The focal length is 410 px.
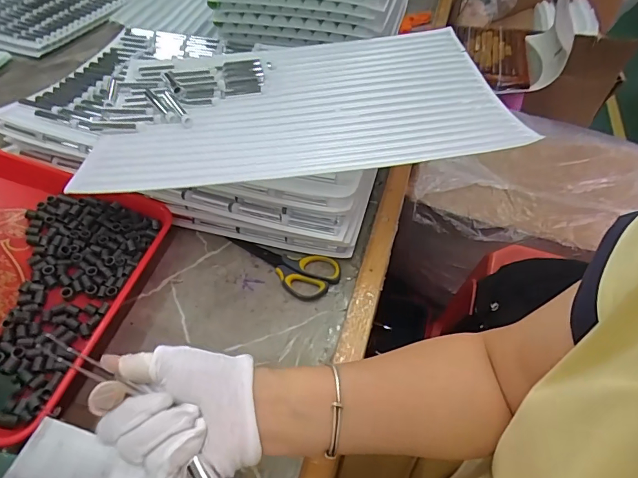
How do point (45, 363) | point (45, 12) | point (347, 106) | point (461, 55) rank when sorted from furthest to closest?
point (45, 12) → point (461, 55) → point (347, 106) → point (45, 363)

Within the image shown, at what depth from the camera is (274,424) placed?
0.28 m

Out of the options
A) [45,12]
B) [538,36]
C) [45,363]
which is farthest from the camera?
[538,36]

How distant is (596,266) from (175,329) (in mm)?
396

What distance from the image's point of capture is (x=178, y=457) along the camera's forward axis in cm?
25.2

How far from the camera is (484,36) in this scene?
4.337 feet

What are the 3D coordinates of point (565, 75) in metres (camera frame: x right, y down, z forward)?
(0.757, -0.503, 1.265)

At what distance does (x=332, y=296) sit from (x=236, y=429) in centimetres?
23.3

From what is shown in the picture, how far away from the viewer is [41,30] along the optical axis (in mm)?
907

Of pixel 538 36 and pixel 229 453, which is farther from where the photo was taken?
pixel 538 36

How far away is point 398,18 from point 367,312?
92.2 cm

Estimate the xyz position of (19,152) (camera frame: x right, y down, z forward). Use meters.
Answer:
(-0.413, -0.119, 0.569)

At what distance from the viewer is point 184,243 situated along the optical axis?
0.54 metres

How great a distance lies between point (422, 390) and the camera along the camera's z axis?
0.999 ft

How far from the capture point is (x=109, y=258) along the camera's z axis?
0.50 meters

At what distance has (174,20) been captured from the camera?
1.41 meters

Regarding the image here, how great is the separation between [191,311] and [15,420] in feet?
0.60

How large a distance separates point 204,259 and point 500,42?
123.5cm

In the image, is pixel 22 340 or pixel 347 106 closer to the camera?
pixel 22 340

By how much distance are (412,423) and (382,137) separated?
0.31m

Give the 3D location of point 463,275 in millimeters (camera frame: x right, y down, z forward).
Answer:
(345, 87, 980)

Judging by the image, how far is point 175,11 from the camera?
53.78 inches

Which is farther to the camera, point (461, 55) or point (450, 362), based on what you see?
point (461, 55)
